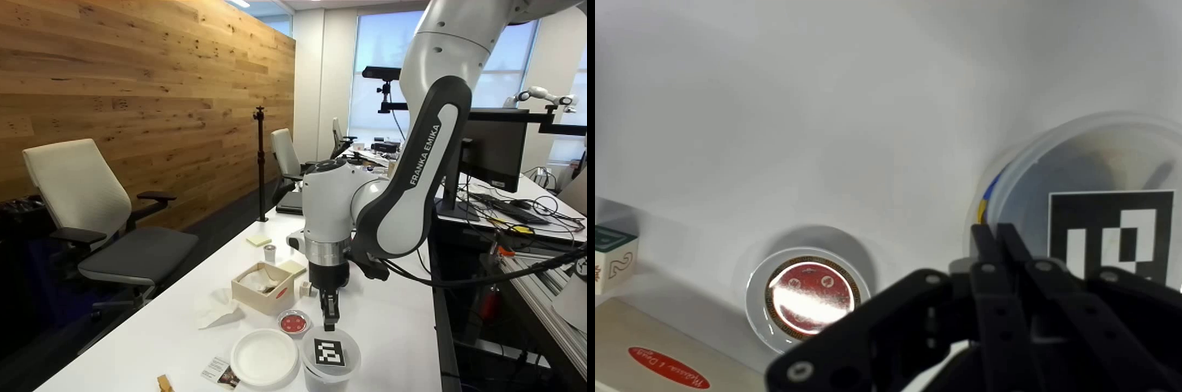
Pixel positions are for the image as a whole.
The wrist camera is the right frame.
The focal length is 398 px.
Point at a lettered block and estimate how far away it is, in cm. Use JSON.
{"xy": [607, 261], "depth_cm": 24.8}
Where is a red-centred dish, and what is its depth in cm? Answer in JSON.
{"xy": [756, 290], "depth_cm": 27.7}
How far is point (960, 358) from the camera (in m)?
0.092
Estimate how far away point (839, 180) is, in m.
0.265
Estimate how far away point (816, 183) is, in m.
0.265
